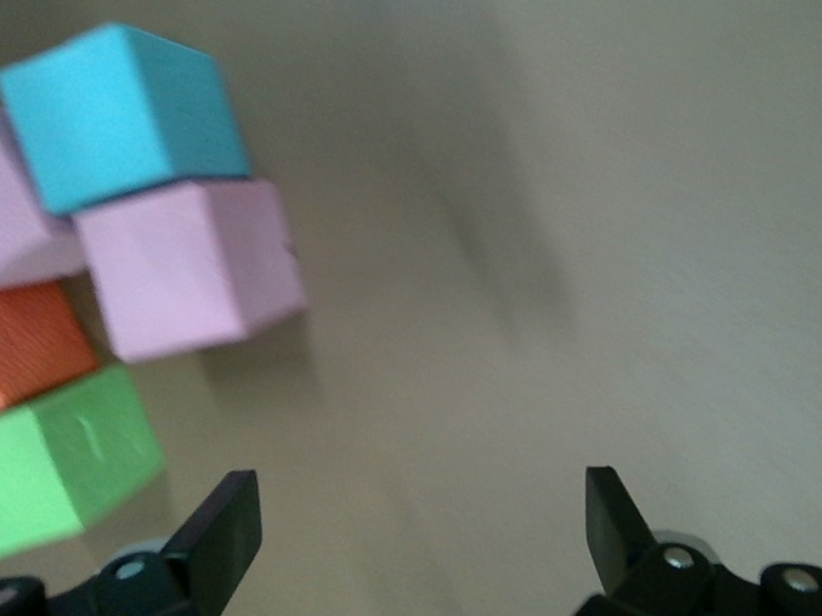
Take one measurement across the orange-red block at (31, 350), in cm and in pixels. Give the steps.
Real size ~ 5.1 cm
Edges: (4, 289), (49, 389)
Size in pixels = sqrt((49 - 4)**2 + (389 - 289)**2) = 110 px
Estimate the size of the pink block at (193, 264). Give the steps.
Real size ~ 8.2 cm
Edges: (97, 292), (289, 238)
Size in pixels = sqrt((289 - 97)**2 + (292 - 238)**2) = 199 px
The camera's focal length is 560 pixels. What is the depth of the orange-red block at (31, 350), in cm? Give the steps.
Depth = focal length * real size / size in pixels = 560 * 5.1 / 110 = 26.0 cm
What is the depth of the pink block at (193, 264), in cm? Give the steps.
Depth = focal length * real size / size in pixels = 560 * 8.2 / 199 = 23.1 cm
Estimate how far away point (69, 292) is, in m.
0.295
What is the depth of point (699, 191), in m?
0.238
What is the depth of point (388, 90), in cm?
25.4
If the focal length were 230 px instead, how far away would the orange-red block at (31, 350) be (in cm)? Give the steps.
Depth = focal length * real size / size in pixels = 230 * 5.1 / 110 = 10.7 cm
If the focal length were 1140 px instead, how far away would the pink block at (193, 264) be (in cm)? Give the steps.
Depth = focal length * real size / size in pixels = 1140 * 8.2 / 199 = 47.0 cm
